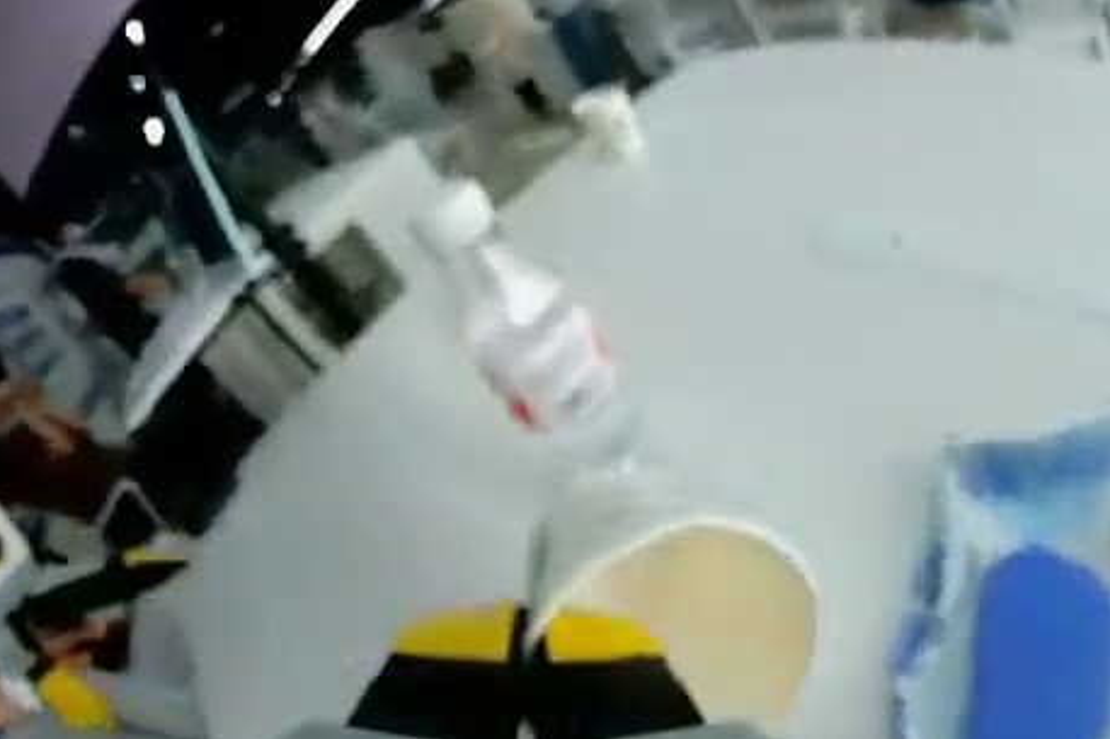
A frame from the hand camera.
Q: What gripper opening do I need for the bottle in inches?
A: 1.9in
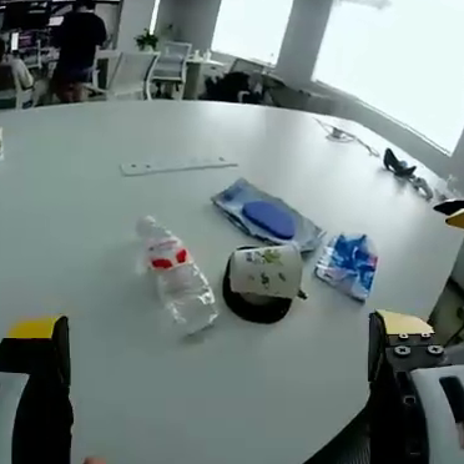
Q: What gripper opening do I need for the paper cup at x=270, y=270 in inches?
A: 2.4in
